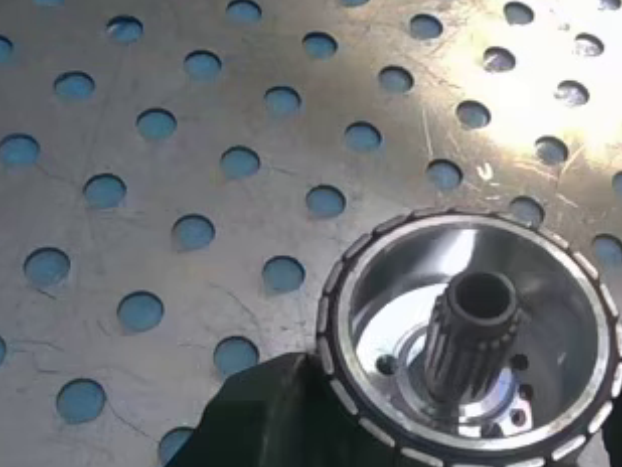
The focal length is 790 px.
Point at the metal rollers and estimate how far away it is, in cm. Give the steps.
Position in the image: (476, 371)
Endpoints: (452, 415), (485, 270)
Span in pixels = √((485 - 452)² + (415 - 270)²) = 149 px
Real span ≈ 1.9 cm
Depth = focal length × real span / span in pixels = 790 × 1.9 / 149 = 10.1 cm
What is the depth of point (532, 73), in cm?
15.0
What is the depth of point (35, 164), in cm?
11.9
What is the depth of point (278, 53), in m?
0.139
